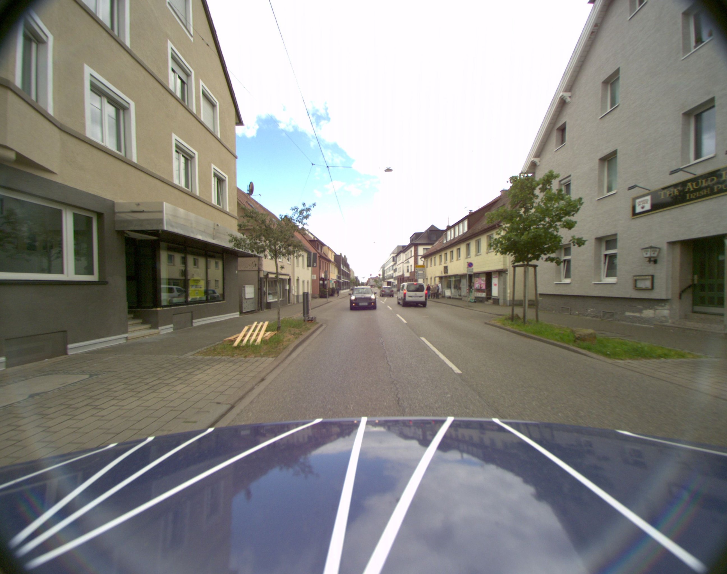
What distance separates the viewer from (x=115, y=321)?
6491 millimetres

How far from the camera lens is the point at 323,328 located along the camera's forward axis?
10478mm

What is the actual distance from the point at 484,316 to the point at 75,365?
1439 centimetres

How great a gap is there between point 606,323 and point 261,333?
500 inches

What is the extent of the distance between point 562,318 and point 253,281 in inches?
640

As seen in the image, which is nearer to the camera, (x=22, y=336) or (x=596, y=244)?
(x=22, y=336)

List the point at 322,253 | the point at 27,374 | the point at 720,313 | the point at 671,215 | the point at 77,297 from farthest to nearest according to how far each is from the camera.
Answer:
the point at 322,253 → the point at 671,215 → the point at 720,313 → the point at 77,297 → the point at 27,374

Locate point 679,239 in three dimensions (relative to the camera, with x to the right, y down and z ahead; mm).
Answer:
(9333, -1481, 7577)

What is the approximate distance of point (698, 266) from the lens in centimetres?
760

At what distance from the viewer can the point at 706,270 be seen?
25.4 ft

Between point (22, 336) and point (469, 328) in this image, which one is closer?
point (22, 336)

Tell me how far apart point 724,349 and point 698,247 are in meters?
3.44

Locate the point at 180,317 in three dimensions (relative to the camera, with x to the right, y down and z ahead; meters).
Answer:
(-6.32, 0.94, 8.74)

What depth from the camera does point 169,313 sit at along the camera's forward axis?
8.26m

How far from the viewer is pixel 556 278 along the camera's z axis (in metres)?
12.6

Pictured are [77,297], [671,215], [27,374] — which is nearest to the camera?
[27,374]

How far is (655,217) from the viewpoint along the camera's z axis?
822 centimetres

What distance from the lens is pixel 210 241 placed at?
27.6 ft

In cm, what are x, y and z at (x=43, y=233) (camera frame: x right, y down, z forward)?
(-793, -138, 630)

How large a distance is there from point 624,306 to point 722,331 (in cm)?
261

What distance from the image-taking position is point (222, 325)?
10283 millimetres

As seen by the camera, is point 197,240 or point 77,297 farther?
point 197,240

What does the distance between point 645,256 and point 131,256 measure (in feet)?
52.9
